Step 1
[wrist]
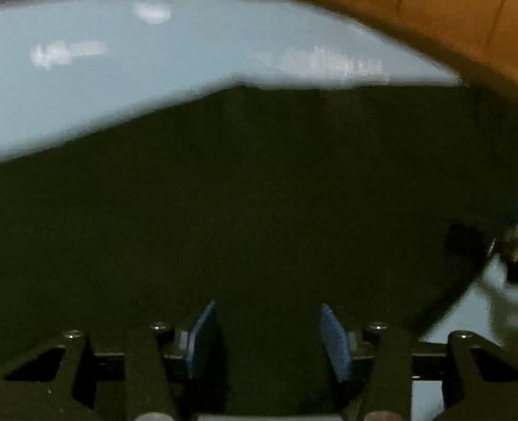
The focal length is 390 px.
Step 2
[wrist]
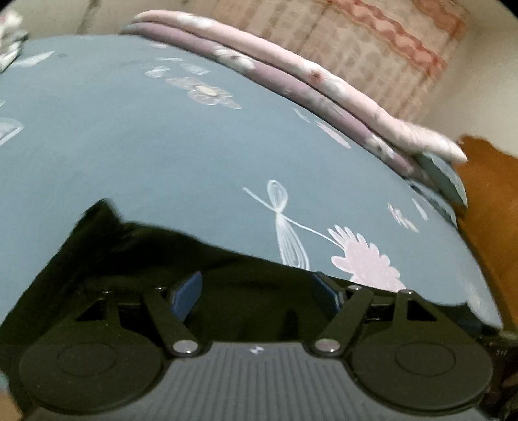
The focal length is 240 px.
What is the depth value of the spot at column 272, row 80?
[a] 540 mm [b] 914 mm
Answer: b
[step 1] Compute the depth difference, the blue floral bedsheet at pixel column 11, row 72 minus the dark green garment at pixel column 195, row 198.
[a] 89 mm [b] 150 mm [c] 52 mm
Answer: b
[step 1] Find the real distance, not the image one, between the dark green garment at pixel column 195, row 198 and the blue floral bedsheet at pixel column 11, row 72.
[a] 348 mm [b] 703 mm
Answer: a
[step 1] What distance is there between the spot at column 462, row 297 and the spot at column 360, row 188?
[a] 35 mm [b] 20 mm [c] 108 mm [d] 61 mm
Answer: c
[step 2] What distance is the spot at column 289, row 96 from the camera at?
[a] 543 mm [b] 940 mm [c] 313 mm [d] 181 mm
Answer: b
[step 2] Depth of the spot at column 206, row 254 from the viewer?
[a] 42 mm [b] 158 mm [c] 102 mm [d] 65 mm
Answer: b
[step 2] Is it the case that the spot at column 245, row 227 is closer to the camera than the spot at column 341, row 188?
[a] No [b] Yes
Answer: b
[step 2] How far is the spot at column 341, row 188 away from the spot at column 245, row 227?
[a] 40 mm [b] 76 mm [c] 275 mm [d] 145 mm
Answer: c
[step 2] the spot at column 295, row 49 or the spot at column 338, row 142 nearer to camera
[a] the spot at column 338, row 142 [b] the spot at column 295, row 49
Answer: a
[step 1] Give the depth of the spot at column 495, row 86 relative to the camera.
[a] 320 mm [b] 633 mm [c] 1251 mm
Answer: b
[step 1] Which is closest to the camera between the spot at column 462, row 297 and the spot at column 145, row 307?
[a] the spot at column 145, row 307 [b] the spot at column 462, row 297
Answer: a
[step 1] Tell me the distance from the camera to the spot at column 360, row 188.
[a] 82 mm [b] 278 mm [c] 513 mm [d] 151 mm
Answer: b
